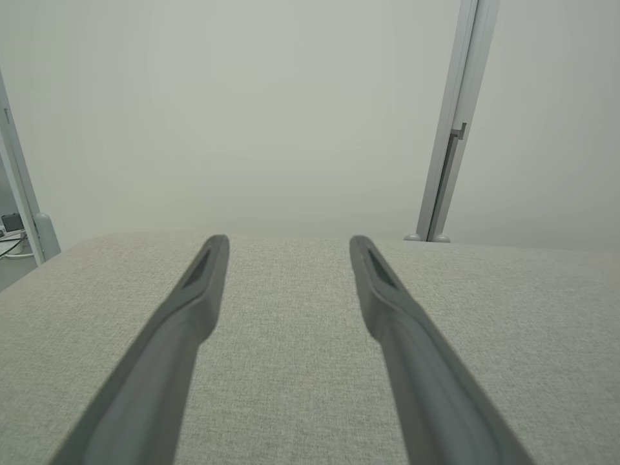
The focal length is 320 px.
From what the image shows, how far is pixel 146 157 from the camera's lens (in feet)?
2.443

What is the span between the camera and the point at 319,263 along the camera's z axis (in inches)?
15.80

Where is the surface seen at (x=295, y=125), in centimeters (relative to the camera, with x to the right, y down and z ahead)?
(-3.1, -23.7, 68.8)

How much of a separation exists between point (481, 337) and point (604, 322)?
0.453 ft

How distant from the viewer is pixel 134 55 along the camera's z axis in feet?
2.116

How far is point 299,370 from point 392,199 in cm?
57.2

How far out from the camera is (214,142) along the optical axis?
2.347 feet

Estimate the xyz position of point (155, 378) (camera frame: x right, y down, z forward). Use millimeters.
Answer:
(-31, 29, 62)

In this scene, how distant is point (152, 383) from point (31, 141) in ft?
3.272

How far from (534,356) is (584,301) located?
13.1 centimetres

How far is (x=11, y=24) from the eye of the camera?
0.626 m

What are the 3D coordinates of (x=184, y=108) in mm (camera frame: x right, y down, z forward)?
(-281, -280, 686)

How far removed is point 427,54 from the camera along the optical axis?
614mm

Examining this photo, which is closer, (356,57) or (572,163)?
(356,57)

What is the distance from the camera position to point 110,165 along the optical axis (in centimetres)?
76.0

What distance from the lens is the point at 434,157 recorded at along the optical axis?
70.4 cm

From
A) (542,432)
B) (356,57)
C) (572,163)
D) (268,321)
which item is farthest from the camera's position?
(572,163)

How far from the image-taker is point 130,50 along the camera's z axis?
640mm

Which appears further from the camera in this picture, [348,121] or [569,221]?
[569,221]

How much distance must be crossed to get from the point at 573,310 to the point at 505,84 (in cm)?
50.1

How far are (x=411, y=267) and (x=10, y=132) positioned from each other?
100.3 centimetres

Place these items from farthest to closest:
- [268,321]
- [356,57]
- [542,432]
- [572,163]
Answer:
[572,163], [356,57], [268,321], [542,432]
